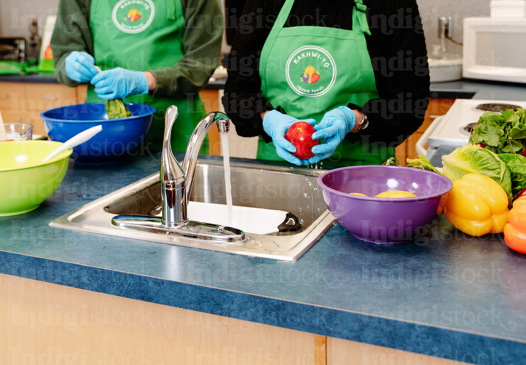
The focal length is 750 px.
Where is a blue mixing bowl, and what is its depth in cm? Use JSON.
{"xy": [106, 139], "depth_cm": 183.4}
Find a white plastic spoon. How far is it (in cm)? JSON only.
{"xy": [74, 141], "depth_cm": 158.5}
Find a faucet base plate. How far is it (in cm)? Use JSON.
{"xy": [180, 230], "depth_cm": 142.9}
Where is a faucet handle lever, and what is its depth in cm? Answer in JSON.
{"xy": [167, 154], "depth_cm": 140.8}
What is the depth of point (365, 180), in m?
1.477
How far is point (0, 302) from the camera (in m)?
1.467
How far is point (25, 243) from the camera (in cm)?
139.8
